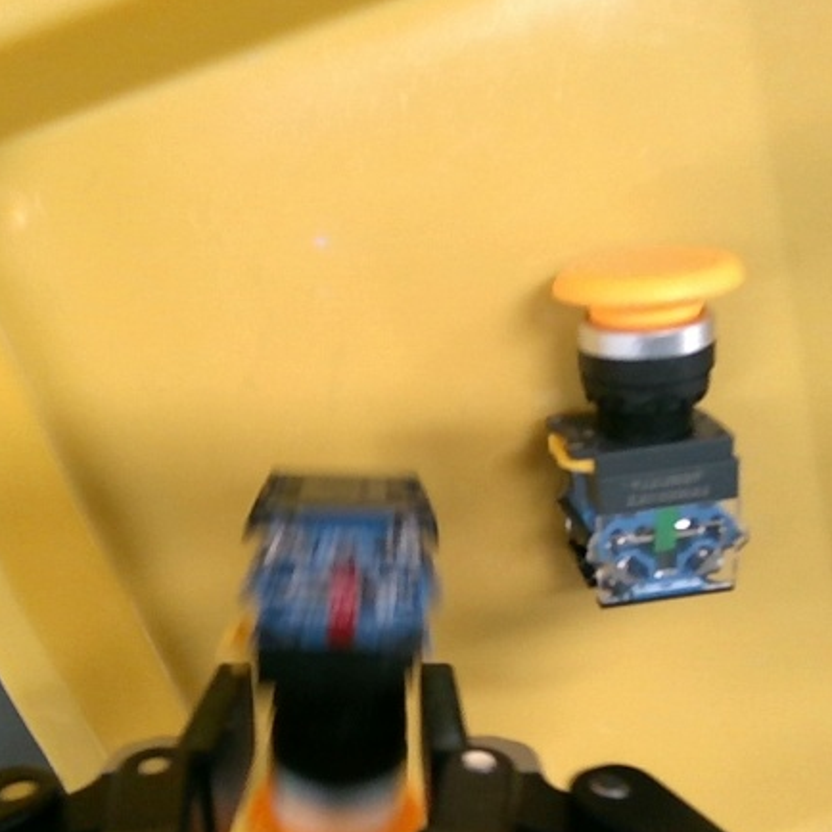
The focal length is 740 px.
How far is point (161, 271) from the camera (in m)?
0.174
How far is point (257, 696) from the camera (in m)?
0.150
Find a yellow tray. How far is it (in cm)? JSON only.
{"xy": [108, 255], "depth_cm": 17.3}
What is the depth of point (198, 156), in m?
0.167
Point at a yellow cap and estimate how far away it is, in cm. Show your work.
Location: (637, 288)
Edge pixels: (555, 296), (742, 281)
Apparent size = sqrt((742 - 555)^2 + (296 - 281)^2) = 188 px
Real size ≈ 3.9 cm
Depth = focal length * real size / apparent size = 740 * 3.9 / 188 = 15.4 cm
